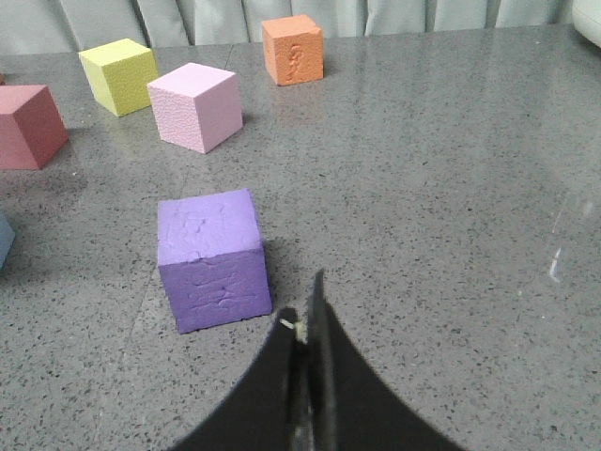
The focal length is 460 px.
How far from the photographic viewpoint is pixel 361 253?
33.4 cm

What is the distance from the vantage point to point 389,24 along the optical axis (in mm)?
685

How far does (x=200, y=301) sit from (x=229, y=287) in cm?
1.9

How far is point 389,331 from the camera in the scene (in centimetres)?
28.0

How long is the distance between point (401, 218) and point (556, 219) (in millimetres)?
113

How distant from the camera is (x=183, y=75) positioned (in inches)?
17.87

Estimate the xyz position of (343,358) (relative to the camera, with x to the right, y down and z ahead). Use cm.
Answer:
(0.9, 2.7, 8.7)

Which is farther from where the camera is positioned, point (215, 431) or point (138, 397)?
point (138, 397)

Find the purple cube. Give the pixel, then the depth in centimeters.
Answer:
(212,258), 25.7 centimeters

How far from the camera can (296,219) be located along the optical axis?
368 millimetres

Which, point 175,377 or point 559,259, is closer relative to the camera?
point 175,377

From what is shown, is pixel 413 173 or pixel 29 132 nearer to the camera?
pixel 413 173

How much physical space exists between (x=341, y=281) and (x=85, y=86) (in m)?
0.46

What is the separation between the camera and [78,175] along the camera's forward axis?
438 mm

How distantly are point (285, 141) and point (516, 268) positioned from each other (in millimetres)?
246

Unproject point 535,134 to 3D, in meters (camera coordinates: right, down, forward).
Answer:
(0.227, -0.076, 0.444)

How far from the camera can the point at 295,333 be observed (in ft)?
0.32

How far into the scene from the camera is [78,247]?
1.173ft
